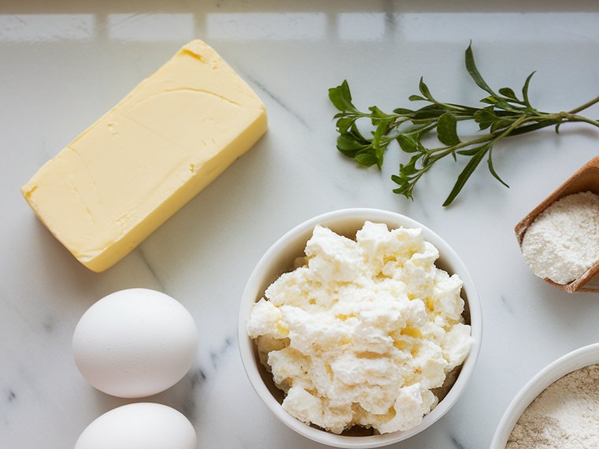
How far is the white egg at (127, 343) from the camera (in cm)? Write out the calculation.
Opposite edges: (72, 343), (198, 343)
Physical size ~ 6.0 cm
Size in pixels = 198 - 72 = 126 px
Focal length ~ 1100 px
Distance = focal length * physical size / size in pixels = 1100 * 6.0 / 126 = 52.4 cm
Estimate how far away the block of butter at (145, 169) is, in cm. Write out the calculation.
Opposite edges: (54, 237), (239, 76)
Physical size ~ 12.4 cm
Size in pixels = sqrt((239 - 54)**2 + (237 - 76)**2) = 245 px
Distance = focal length * physical size / size in pixels = 1100 * 12.4 / 245 = 55.7 cm
